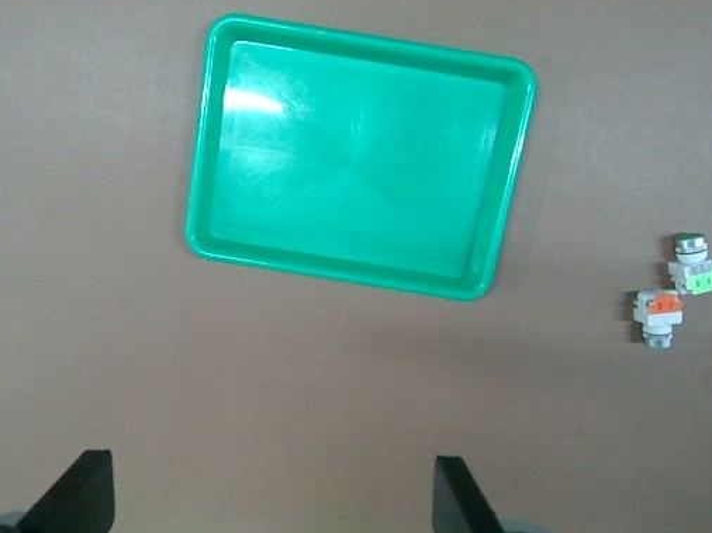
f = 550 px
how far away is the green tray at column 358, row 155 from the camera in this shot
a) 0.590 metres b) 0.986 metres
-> a
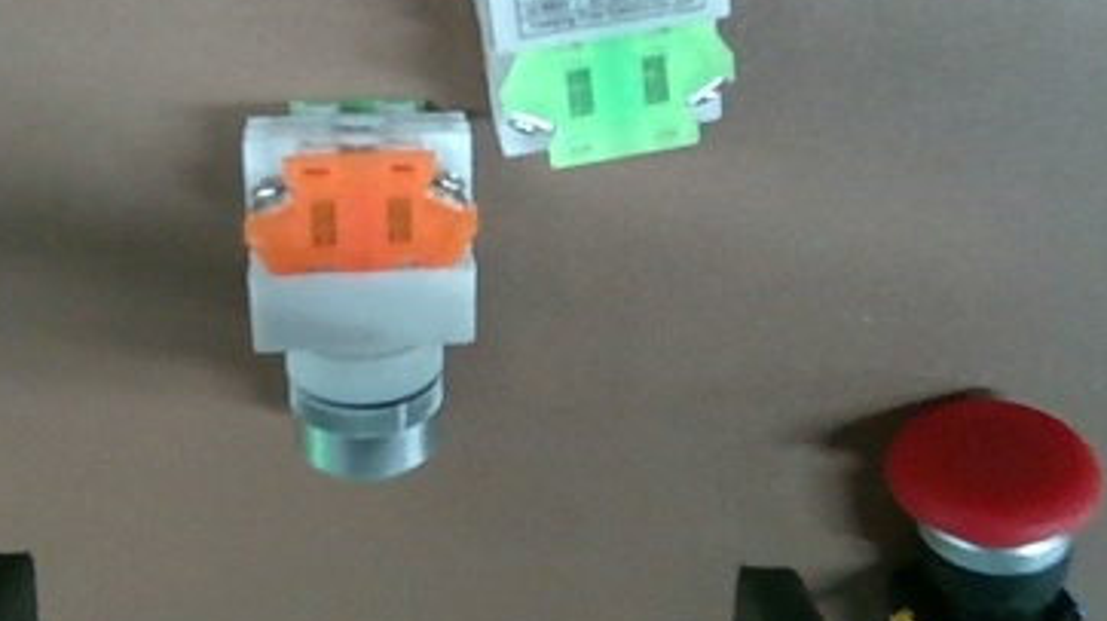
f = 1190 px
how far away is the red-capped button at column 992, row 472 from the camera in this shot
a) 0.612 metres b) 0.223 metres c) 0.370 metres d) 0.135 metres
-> b
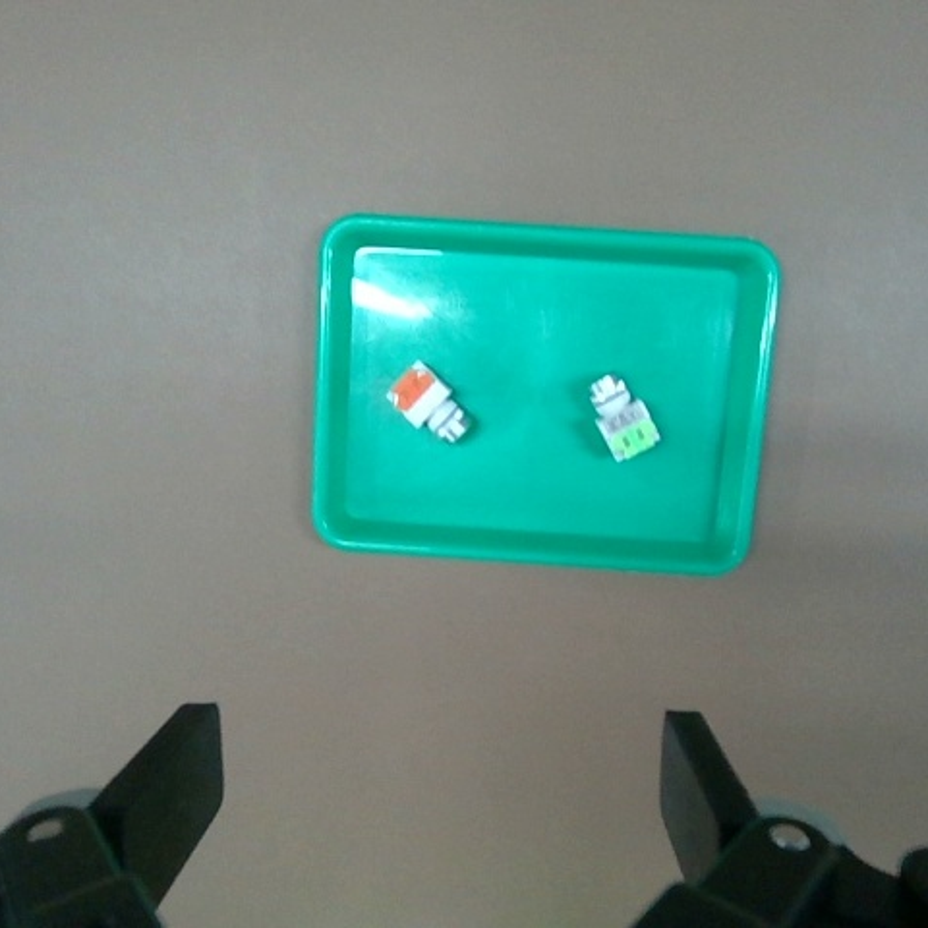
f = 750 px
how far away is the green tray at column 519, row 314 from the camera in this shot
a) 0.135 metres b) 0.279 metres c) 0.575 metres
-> c
